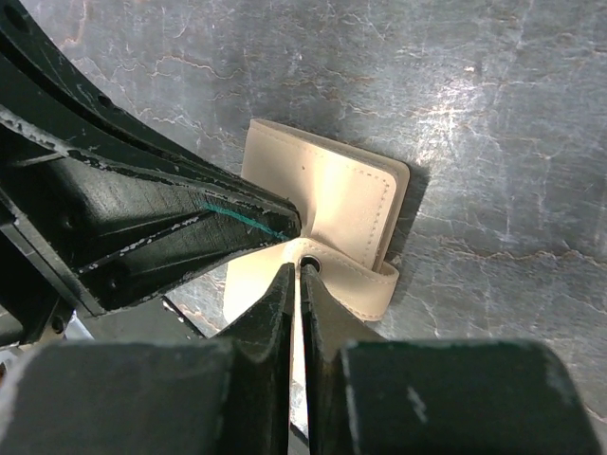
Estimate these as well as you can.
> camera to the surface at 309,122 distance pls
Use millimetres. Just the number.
163
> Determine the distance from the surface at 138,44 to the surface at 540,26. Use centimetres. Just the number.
21.3
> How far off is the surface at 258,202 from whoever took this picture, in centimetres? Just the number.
13.8
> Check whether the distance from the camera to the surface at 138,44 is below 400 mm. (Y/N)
Y
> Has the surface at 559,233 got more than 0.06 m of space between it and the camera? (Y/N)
Y
